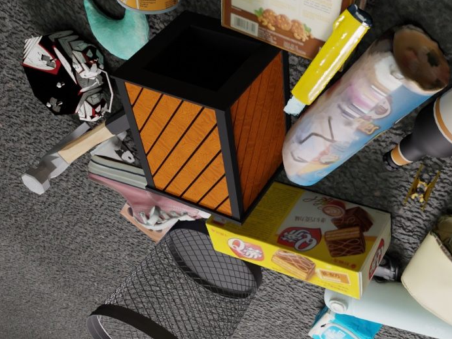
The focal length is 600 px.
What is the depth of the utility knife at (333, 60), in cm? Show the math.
Edges: (362, 10), (288, 114)
Physical size across the line of sight ≈ 12.9 cm
Size in pixels = √((362 − 288)² + (114 − 10)²) = 128 px
Depth = focal length × physical size / size in pixels = 600 × 12.9 / 128 = 60.5 cm
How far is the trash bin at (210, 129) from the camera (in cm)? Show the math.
Edges: (200, 15), (200, 209)
Physical size across the line of sight ≈ 22.9 cm
Size in pixels = 209 − 15 = 194 px
Depth = focal length × physical size / size in pixels = 600 × 22.9 / 194 = 70.8 cm
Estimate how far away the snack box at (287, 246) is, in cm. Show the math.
Edges: (207, 218), (374, 274)
Physical size across the line of sight ≈ 24.0 cm
Size in pixels = √((374 − 207)² + (274 − 218)²) = 176 px
Depth = focal length × physical size / size in pixels = 600 × 24.0 / 176 = 81.8 cm
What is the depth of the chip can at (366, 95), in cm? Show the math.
Edges: (282, 162), (439, 45)
Physical size across the line of sight ≈ 21.2 cm
Size in pixels = √((439 − 282)² + (162 − 45)²) = 196 px
Depth = focal length × physical size / size in pixels = 600 × 21.2 / 196 = 64.9 cm
